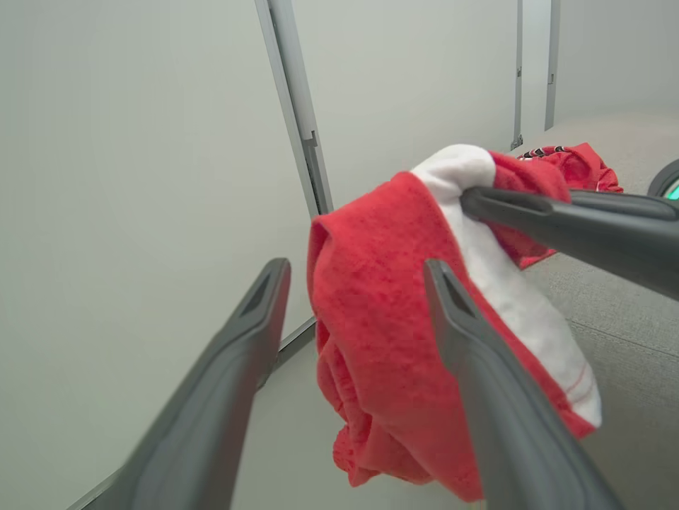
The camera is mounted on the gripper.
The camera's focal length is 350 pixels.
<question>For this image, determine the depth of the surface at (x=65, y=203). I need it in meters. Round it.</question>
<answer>0.49</answer>
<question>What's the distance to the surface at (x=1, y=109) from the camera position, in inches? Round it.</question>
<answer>17</answer>
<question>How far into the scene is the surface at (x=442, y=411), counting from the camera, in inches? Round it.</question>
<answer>4</answer>
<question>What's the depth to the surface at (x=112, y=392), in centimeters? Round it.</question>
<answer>60</answer>
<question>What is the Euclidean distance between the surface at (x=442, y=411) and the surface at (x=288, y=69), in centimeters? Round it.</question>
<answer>71</answer>
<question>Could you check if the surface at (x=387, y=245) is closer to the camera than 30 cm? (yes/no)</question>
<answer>yes</answer>
